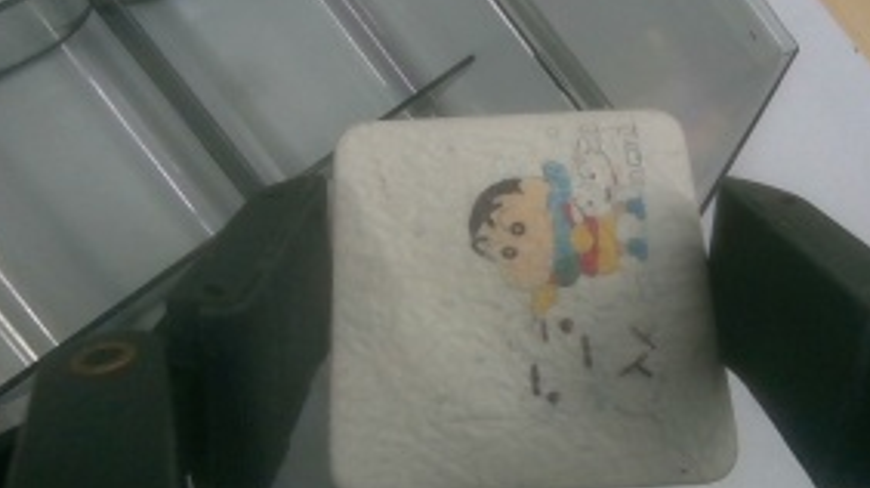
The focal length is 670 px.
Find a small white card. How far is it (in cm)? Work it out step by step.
Location: (529, 375)
Endpoints: (335, 313), (708, 295)
Span in the image = √((708 − 335)² + (313 − 295)²) = 373 px
True span ≈ 4.9 cm
Depth = focal length × true span / span in the image = 670 × 4.9 / 373 = 8.8 cm
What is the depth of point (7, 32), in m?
0.137
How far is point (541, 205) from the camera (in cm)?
9.1
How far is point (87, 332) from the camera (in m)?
0.136
